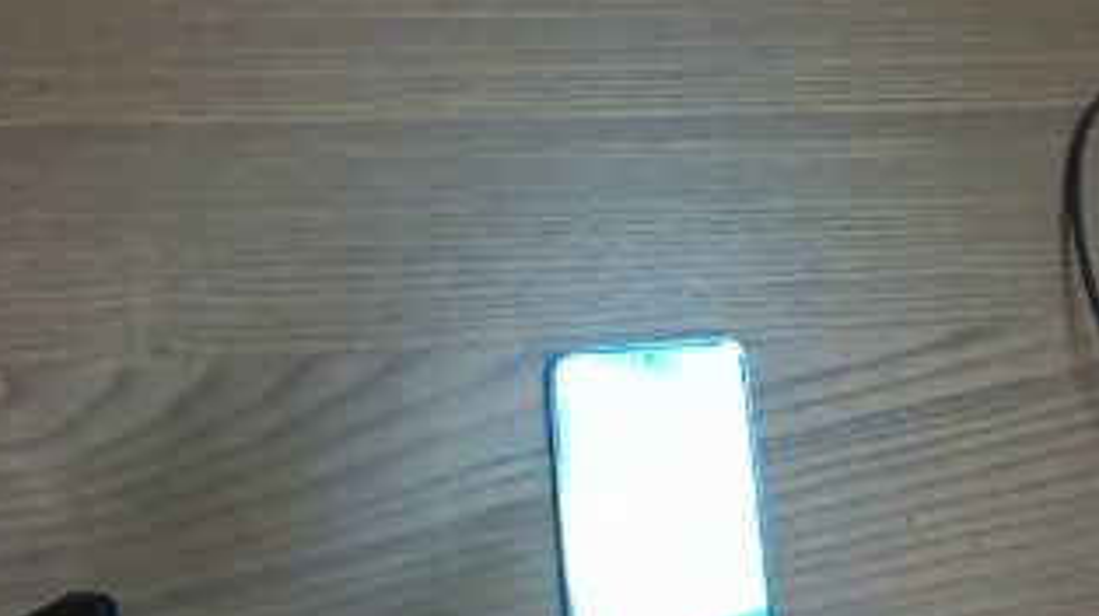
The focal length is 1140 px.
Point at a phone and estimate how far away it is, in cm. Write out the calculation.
Position in the image: (656, 453)
Endpoints: (566, 577), (764, 559)
Size in pixels = √((764 − 566)² + (577 − 559)²) = 199 px
Physical size ≈ 7.3 cm
Depth = focal length × physical size ÷ size in pixels = 1140 × 7.3 ÷ 199 = 41.8 cm
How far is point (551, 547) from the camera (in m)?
0.413
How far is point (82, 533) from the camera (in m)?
0.379
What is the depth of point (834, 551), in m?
0.437
